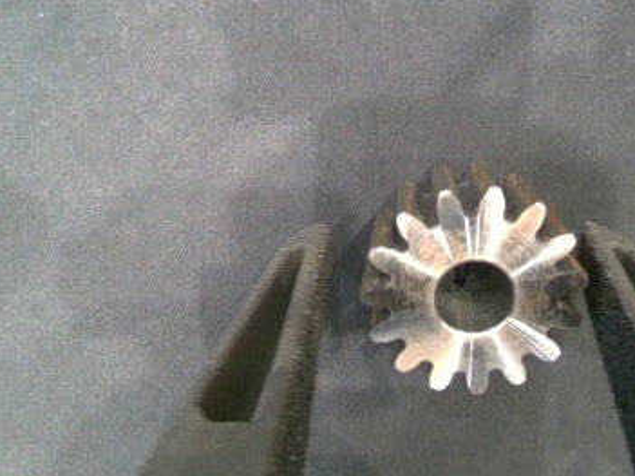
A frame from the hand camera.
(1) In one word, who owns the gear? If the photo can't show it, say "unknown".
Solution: Unknown
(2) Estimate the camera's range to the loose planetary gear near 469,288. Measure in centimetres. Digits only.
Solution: 10.8
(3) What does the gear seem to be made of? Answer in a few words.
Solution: Shiny metal, probably steel
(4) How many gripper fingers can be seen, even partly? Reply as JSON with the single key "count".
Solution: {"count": 2}
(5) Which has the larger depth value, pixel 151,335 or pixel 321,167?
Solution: pixel 151,335
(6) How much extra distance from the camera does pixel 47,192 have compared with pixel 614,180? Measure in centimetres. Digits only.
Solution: 2.1
